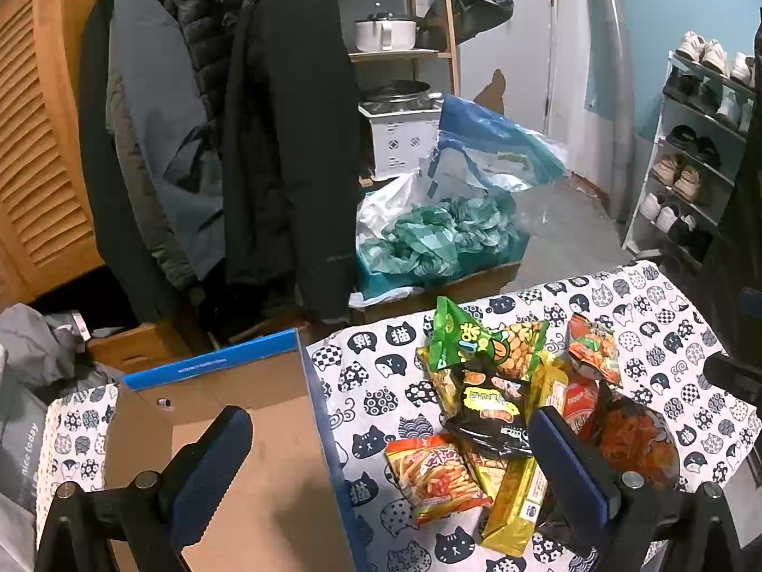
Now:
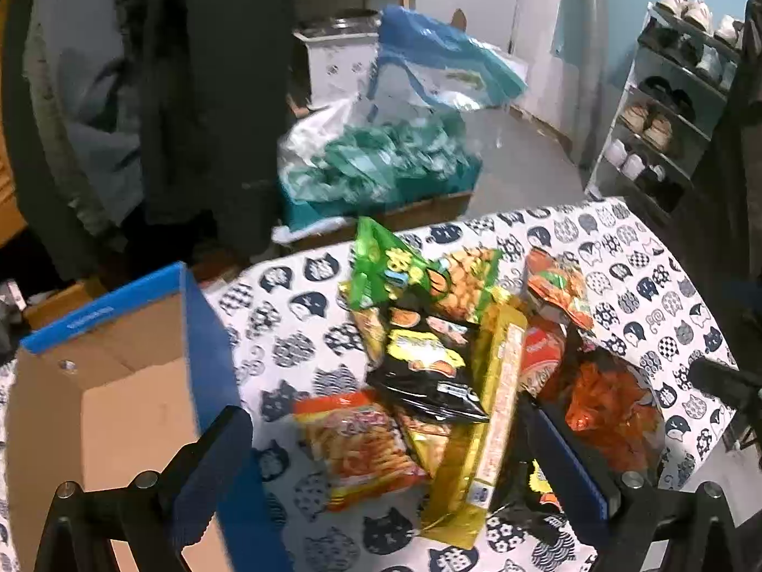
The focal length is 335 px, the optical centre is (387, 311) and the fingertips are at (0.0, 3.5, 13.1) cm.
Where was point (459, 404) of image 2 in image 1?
[516, 442]
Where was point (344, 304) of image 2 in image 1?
[421, 365]
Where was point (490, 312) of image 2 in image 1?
[539, 372]
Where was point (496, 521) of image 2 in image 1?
[540, 538]
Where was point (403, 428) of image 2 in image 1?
[470, 463]
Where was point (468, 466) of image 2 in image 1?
[521, 490]
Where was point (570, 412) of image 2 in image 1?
[600, 449]
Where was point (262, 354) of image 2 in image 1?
[353, 405]
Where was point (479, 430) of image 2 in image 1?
[530, 463]
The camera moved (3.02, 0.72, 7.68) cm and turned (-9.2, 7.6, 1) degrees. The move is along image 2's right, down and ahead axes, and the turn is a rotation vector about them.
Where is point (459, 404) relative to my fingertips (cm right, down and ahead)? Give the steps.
Same point in image 1: (516, 442)
Lens distortion: too large to triangulate
Estimated depth ≈ 21.7 cm
Right of the camera ≈ 4.8 cm
Down from the camera ≈ 6.2 cm
Offset = (right, down, depth) - fingertips = (4.8, 6.2, 21.7) - (0.0, 3.5, 13.1) = (4.8, 2.7, 8.6) cm
Between the fingers? no
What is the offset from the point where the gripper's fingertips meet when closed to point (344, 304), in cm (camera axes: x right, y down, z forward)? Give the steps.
Same point in image 1: (421, 365)
Lens distortion: small
Corrected for the turn = (421, 365) rotated by (9.2, -7.6, -1) degrees = (377, 310)
Shift in x = 377 - 344 = 33 px
Pixels from centre = 377 - 387 = -10 px
Depth = (focal length × move right - pixels from centre × move ahead) / shift = (335 × 3.02 - (-10) × 7.68) / 33 = (1011.7 - (-76.8)) / 33 = 1088.5 / 33 = 33.0 cm
Right of the camera = (x - centre x) × depth / focal length = (344 - 387) × 33.0 / 335 = -4.2 cm
Down from the camera = (y - centre y) × depth / focal length = (304 - 311) × 33.0 / 335 = -0.7 cm
Offset = (right, down, depth) - fingertips = (-4.2, -0.7, 33.0) - (0.0, 3.5, 13.1) = (-4.2, -4.2, 19.9) cm
Between the fingers? no
